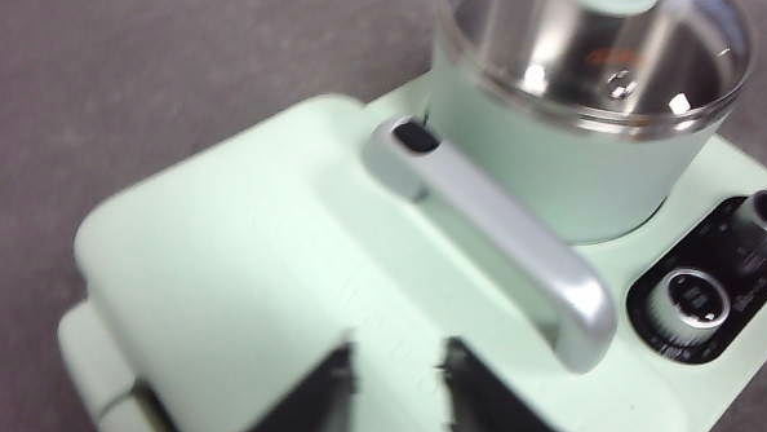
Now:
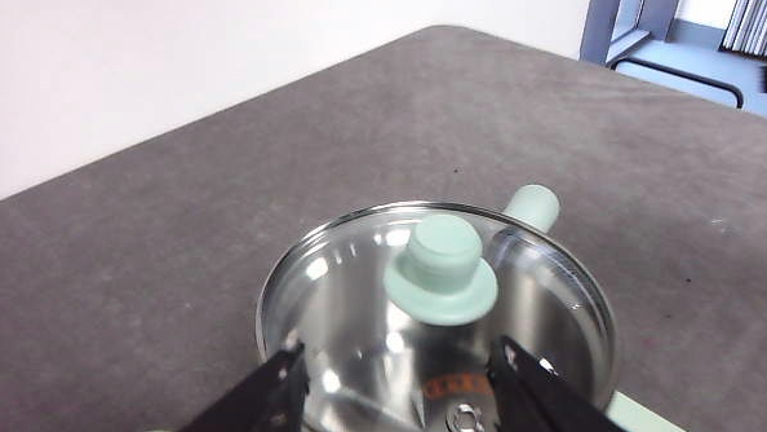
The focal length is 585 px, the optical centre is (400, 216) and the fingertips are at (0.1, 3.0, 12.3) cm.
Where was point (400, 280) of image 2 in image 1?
out of view
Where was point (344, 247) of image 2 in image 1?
out of view
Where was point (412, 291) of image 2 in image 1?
out of view
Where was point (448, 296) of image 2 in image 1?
out of view
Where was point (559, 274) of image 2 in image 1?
[698, 14]
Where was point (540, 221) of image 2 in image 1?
out of view
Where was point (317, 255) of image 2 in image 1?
out of view
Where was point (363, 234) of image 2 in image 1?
out of view
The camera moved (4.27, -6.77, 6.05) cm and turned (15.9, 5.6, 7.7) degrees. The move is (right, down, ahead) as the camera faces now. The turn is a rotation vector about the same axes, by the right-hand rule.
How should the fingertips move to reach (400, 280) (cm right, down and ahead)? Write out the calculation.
Same point in image 1: out of view, so can't triangulate
Depth ≈ 25.2 cm
Right of the camera = (x - centre x) * depth / focal length = (400 - 400) * 25.2 / 585 = 0.0 cm
Down from the camera = (y - centre y) * depth / focal length = (280 - 216) * 25.2 / 585 = 2.8 cm
Offset = (right, down, depth) - fingertips = (0.0, 2.8, 25.2) - (0.1, 3.0, 12.3) = (-0.1, -0.2, 12.9) cm
Between the fingers? no
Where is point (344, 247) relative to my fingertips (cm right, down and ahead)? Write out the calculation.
Same point in image 1: out of view, so can't triangulate
Depth ≈ 29.6 cm
Right of the camera = (x - centre x) * depth / focal length = (344 - 400) * 29.6 / 585 = -2.8 cm
Down from the camera = (y - centre y) * depth / focal length = (247 - 216) * 29.6 / 585 = 1.6 cm
Offset = (right, down, depth) - fingertips = (-2.8, 1.6, 29.6) - (0.1, 3.0, 12.3) = (-2.9, -1.4, 17.3) cm
Between the fingers? no
